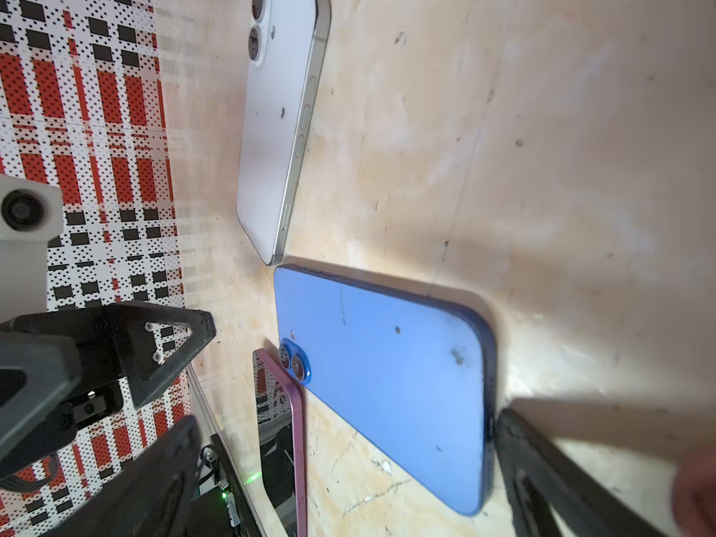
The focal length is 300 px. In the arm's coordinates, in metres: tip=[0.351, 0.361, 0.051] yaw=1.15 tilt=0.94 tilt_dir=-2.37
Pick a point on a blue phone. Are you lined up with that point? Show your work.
Blue phone: at (397, 353)
Where the gripper would land, going straight down: (412, 392)
Offset right in the image ≈ -0.007 m
Offset up in the image ≈ 0.013 m
Image right, in the arm's axes = (cos(yaw), sin(yaw)) = (cos(1.15), sin(1.15)) = (0.408, 0.913)
Image up, in the arm's axes = (-sin(yaw), cos(yaw)) = (-0.913, 0.408)
Move = offset right × image right + offset up × image up = -0.007 × (0.408, 0.913) + 0.013 × (-0.913, 0.408) = (-0.015, -0.001) m
Target = tip + move = (0.351, 0.361) + (-0.015, -0.001) = (0.336, 0.360) m
Length of the move = √((-0.015)² + (-0.001)²) = 0.015 m
Lined up (within 0.02 m)? 0.015 < 0.02, so yes
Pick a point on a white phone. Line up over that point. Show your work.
White phone: at (289, 30)
Where the gripper would land, going straight down: (412, 392)
Offset right in the image ≈ -0.076 m
Offset up in the image ≈ 0.146 m
Image right, in the arm's axes = (cos(yaw), sin(yaw)) = (cos(1.15), sin(1.15)) = (0.408, 0.913)
Image up, in the arm's axes = (-sin(yaw), cos(yaw)) = (-0.913, 0.408)
Move = offset right × image right + offset up × image up = -0.076 × (0.408, 0.913) + 0.146 × (-0.913, 0.408) = (-0.164, -0.010) m
Target = tip + move = (0.351, 0.361) + (-0.164, -0.010) = (0.187, 0.351) m
Length of the move = √((-0.164)² + (-0.010)²) = 0.164 m
Lined up already (within 0.02 m)? 0.164 ≥ 0.02, so no
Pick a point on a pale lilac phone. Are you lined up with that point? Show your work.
Pale lilac phone: at (277, 390)
Where the gripper would land, going straight down: (412, 392)
Offset right in the image ≈ -0.119 m
Offset up in the image ≈ -0.054 m
Image right, in the arm's axes = (cos(yaw), sin(yaw)) = (cos(1.15), sin(1.15)) = (0.408, 0.913)
Image up, in the arm's axes = (-sin(yaw), cos(yaw)) = (-0.913, 0.408)
Move = offset right × image right + offset up × image up = -0.119 × (0.408, 0.913) + (-0.054) × (-0.913, 0.408) = (0.001, -0.131) m
Target = tip + move = (0.351, 0.361) + (0.001, -0.131) = (0.352, 0.230) m
Length of the move = √(0.001² + (-0.131)²) = 0.131 m
Lined up (within 0.02 m)? 0.131 ≥ 0.02, so no
